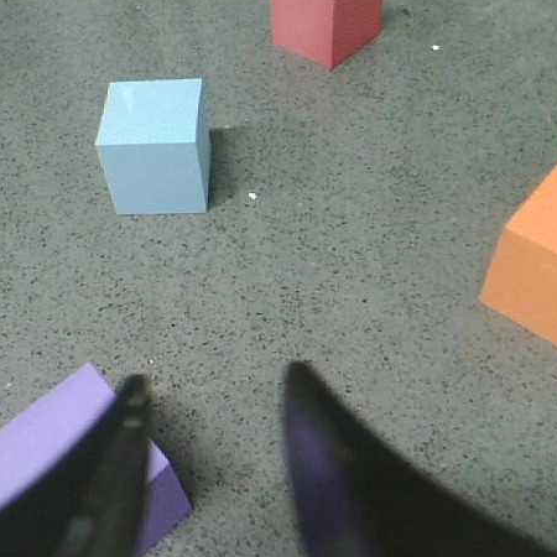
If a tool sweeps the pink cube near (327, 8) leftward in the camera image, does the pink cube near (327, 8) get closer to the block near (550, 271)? no
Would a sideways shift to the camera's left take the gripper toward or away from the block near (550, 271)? away from
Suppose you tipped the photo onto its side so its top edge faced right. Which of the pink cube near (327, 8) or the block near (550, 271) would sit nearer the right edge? the pink cube
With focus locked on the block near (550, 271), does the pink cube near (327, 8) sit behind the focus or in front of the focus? behind the focus
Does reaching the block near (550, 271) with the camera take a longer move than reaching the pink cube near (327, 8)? no
